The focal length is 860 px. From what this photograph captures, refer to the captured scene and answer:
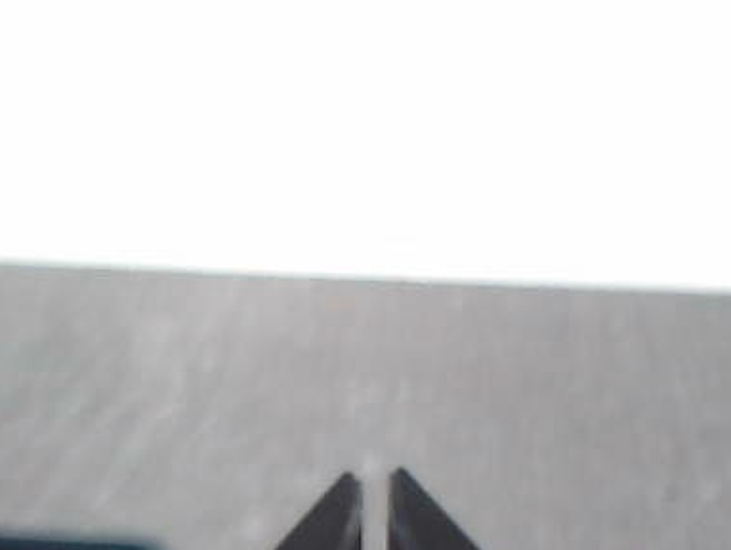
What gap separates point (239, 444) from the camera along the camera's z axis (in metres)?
0.58

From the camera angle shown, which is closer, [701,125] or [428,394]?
[428,394]

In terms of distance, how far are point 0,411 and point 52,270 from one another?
0.751ft

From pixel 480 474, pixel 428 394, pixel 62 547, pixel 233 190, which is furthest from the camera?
pixel 233 190

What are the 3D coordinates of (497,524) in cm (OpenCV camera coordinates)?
(7.9, 14.9, 51.2)

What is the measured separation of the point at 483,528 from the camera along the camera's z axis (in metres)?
0.51

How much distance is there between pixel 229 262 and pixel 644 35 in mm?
420

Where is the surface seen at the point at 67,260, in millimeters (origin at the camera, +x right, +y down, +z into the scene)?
(-284, -14, 825)

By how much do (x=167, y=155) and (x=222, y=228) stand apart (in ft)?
0.28

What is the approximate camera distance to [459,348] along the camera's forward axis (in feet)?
2.29

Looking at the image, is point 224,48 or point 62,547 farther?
point 224,48

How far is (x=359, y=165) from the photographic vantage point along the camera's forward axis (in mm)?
773

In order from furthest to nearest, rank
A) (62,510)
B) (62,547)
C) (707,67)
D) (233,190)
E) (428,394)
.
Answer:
(233,190) → (707,67) → (428,394) → (62,510) → (62,547)

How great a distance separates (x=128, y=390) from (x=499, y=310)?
32.2cm

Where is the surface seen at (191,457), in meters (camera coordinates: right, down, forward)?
(-0.114, 0.120, 0.565)

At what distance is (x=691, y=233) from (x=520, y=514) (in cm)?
36.5

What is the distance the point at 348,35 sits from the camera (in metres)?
0.72

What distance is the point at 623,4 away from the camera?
685 mm

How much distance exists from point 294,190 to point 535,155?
8.62 inches

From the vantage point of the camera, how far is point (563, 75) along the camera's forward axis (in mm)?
716

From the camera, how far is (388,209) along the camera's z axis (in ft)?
2.59

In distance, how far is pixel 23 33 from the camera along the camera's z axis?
749mm

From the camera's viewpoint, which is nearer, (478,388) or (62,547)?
(62,547)
